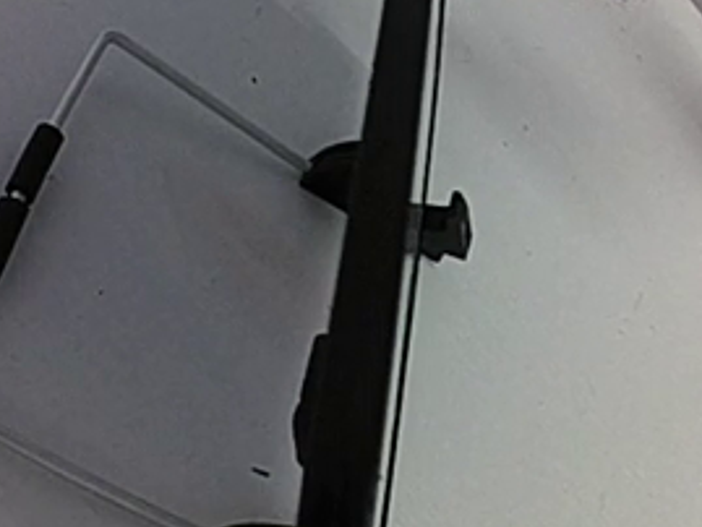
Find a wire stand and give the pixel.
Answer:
(16,202)

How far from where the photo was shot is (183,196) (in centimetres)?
31.4

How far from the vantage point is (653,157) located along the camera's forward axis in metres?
0.54

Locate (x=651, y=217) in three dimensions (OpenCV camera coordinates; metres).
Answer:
(0.176, -0.025, 0.503)

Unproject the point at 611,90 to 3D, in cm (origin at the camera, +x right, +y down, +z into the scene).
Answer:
(16.8, -10.9, 54.5)

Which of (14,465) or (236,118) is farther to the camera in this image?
(236,118)

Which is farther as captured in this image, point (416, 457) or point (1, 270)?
point (416, 457)

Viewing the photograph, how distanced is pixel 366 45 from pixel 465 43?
0.08m

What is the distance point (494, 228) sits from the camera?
0.41m

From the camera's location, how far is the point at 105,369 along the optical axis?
0.27 metres

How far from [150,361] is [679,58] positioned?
51.8 centimetres

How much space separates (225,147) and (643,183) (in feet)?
0.94

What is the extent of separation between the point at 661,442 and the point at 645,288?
0.09 m

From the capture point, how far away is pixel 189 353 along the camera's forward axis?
288 mm

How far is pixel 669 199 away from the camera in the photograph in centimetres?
52.6

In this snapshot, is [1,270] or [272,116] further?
[272,116]

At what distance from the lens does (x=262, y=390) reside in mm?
299

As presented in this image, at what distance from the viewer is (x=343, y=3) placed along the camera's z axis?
0.42 metres
